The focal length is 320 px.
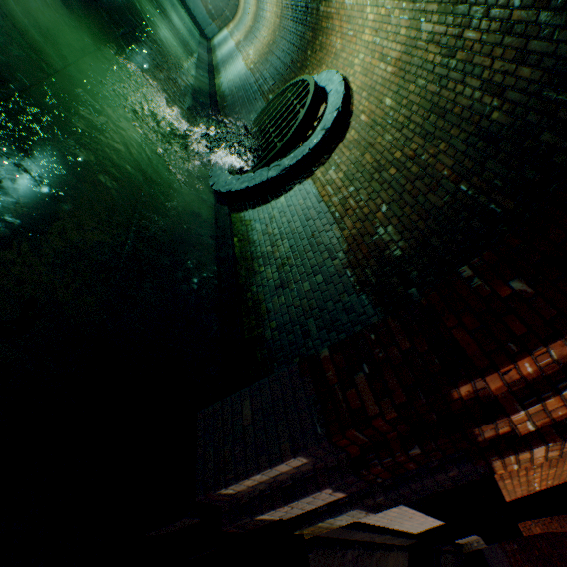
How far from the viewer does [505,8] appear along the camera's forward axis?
2806mm

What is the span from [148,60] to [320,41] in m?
5.22

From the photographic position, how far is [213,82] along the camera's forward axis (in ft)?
47.7

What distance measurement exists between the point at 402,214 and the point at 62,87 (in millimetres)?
5074

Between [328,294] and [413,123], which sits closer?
[328,294]

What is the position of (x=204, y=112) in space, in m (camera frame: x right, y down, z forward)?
(-2.65, -5.83, 10.75)

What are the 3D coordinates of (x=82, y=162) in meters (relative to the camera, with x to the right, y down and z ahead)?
(-2.58, -1.56, 4.13)

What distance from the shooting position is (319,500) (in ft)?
7.76

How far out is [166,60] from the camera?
11.5 m

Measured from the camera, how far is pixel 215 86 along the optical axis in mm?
14120

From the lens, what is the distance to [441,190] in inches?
134

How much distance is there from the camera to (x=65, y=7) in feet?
18.3

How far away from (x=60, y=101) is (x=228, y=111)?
23.7ft

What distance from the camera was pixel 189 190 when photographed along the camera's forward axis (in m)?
6.24

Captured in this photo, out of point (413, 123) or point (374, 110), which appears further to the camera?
point (374, 110)

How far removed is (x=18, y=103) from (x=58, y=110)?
644mm

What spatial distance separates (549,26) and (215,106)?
36.6ft

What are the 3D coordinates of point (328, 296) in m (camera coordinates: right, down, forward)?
(0.52, 0.14, 3.68)

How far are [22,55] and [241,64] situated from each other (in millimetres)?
12407

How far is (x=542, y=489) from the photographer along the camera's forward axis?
5.06 m

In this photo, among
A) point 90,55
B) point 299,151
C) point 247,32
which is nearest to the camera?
point 299,151

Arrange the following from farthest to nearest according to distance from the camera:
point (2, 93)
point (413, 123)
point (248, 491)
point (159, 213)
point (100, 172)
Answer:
point (159, 213) → point (100, 172) → point (413, 123) → point (2, 93) → point (248, 491)

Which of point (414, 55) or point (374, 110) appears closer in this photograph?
point (414, 55)
